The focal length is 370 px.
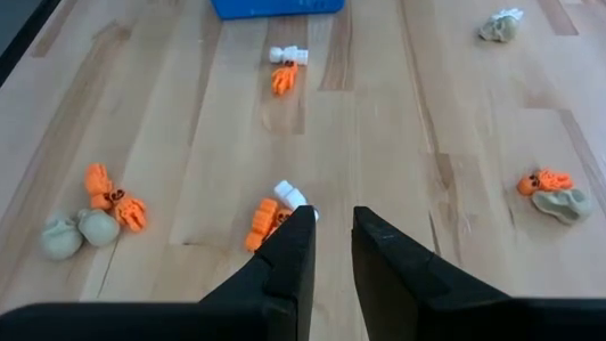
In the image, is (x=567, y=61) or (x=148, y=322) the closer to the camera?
(x=148, y=322)

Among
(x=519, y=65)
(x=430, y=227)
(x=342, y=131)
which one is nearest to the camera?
(x=430, y=227)

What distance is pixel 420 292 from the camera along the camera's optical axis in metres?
0.063

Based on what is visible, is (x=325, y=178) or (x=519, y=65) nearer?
(x=325, y=178)

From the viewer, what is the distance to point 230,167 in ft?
0.912

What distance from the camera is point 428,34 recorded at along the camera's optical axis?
35.7 centimetres

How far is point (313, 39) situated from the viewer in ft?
1.170

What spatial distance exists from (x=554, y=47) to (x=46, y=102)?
0.462 m

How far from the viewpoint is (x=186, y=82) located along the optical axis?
32.8cm

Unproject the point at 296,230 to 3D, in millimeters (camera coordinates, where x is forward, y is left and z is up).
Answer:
(87, 1, -14)

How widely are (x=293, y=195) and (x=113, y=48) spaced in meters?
0.247

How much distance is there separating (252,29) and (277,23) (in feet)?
0.085

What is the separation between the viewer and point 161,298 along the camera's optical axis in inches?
8.91

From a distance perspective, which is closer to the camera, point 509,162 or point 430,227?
point 430,227

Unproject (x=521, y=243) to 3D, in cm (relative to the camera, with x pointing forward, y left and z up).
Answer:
(24.0, -14.2, -4.7)

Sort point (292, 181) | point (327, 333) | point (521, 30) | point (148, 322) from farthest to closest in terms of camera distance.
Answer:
point (521, 30)
point (292, 181)
point (327, 333)
point (148, 322)

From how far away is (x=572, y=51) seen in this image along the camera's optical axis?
34.0 cm

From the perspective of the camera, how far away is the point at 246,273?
0.068m

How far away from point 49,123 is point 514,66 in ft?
1.326

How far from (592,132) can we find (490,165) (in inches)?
3.71

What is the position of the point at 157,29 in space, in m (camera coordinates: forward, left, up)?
(0.372, 0.147, 0.142)

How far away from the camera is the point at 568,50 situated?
341 millimetres

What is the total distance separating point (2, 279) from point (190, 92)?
186 mm
